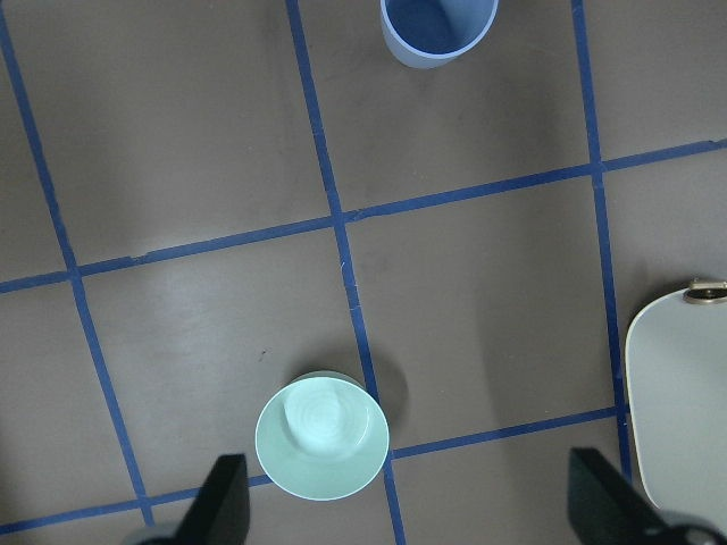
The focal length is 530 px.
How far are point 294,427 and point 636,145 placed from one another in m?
0.41

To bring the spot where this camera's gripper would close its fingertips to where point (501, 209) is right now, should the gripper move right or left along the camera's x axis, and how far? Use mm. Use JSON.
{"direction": "right", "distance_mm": 111}

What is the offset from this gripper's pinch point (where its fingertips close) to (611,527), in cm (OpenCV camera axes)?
(4.4, 0.0, -4.1)

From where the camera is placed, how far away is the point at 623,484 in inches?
4.82

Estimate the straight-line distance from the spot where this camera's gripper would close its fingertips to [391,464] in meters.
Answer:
0.39

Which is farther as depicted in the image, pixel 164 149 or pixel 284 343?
pixel 284 343

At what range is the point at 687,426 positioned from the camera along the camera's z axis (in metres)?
0.52

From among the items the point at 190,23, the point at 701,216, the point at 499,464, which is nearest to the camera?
the point at 190,23

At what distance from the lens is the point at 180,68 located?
44.8cm

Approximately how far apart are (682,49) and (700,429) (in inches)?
14.20

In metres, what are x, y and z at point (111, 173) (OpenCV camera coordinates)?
(-0.223, -0.087, 0.464)

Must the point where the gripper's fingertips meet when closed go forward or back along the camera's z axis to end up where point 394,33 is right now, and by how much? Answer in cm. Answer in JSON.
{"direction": "forward", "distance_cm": 19.3}

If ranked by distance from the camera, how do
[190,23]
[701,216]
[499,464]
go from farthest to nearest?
1. [499,464]
2. [701,216]
3. [190,23]

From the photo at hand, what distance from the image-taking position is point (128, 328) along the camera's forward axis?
1.612 feet

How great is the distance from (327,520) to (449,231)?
0.32 m

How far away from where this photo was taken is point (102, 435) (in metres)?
0.51

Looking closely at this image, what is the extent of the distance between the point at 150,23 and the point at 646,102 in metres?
0.43

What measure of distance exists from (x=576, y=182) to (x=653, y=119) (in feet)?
0.28

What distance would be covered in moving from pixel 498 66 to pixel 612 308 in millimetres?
248

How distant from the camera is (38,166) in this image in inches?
18.14

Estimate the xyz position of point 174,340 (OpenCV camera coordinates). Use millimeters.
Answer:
(-179, 63, 495)

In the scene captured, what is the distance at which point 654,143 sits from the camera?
47.1 centimetres

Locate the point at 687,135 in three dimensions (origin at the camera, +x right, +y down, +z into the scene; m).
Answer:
(0.288, -0.123, 0.471)

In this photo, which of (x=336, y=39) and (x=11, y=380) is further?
(x=11, y=380)

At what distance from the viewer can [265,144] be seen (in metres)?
0.46

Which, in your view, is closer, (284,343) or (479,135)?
(479,135)

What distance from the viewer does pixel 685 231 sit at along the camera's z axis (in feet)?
1.60
